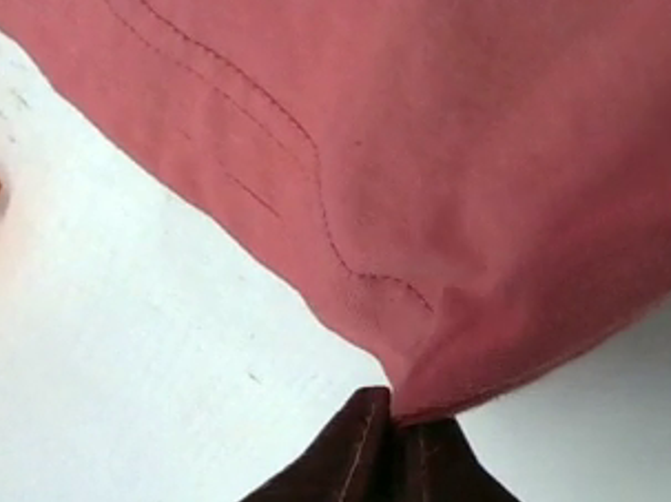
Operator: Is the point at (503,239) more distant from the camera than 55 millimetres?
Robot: yes
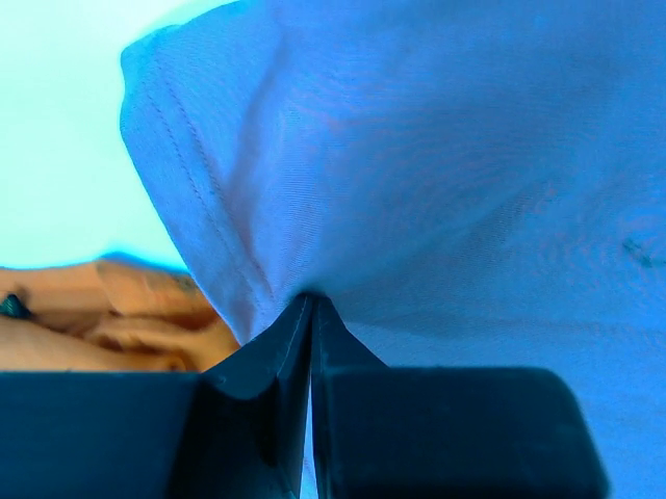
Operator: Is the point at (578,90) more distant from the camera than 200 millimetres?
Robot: no
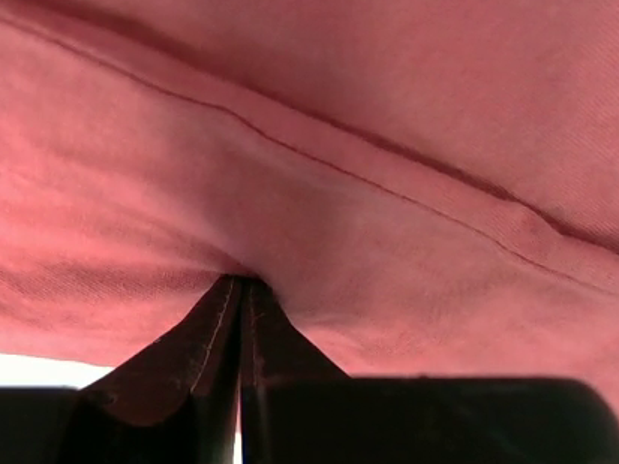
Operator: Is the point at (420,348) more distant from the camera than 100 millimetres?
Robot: yes
